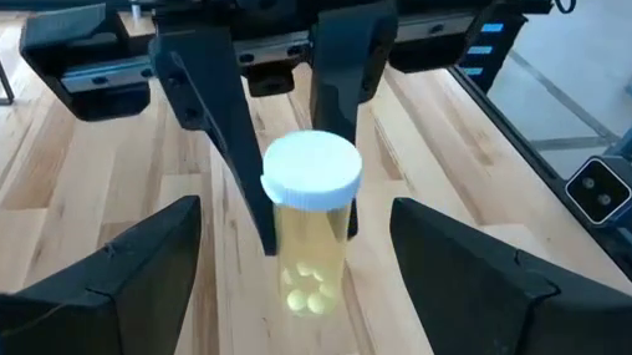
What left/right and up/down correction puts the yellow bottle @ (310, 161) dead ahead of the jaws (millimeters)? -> right by 2 / up by 13
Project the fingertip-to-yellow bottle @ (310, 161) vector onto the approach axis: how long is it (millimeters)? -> 8
